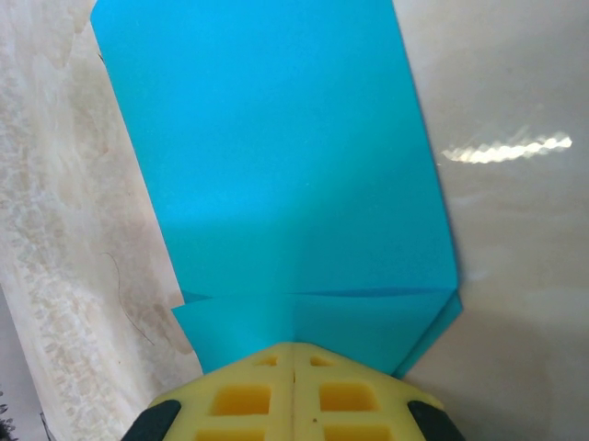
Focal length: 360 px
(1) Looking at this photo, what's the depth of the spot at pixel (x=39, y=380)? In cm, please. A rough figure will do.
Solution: The distance from the camera to the spot at pixel (x=39, y=380) is 46 cm.
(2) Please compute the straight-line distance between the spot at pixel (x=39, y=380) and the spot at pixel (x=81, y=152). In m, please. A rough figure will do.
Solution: distance from the spot at pixel (x=39, y=380) to the spot at pixel (x=81, y=152) is roughly 0.44 m
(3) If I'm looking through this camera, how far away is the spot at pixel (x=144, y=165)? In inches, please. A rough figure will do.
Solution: Relative to the camera, the spot at pixel (x=144, y=165) sits at a depth of 5 in.
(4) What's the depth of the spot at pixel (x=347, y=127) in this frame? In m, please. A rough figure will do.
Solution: The range from the camera to the spot at pixel (x=347, y=127) is 0.07 m.
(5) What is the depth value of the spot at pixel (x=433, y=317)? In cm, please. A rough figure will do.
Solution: Measured from the camera, the spot at pixel (x=433, y=317) is 7 cm away.
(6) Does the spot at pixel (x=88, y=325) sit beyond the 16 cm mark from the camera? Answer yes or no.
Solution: yes
